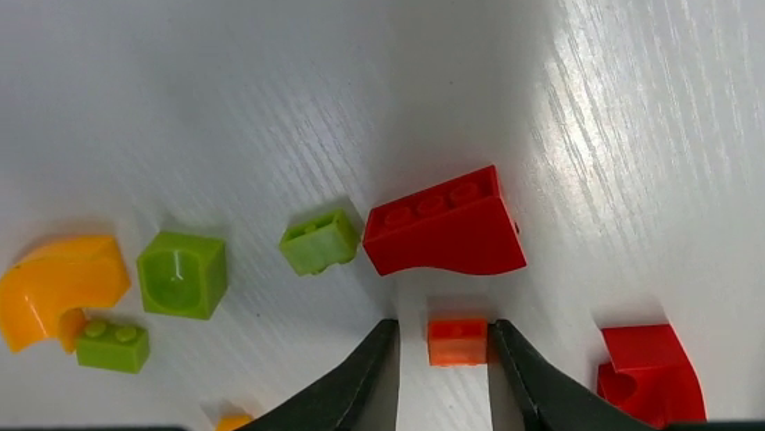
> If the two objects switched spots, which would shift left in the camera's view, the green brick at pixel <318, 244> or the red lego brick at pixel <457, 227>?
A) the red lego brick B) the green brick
A
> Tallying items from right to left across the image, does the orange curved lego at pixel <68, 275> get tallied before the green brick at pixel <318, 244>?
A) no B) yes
A
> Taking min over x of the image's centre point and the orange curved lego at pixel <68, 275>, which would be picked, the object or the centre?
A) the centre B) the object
B
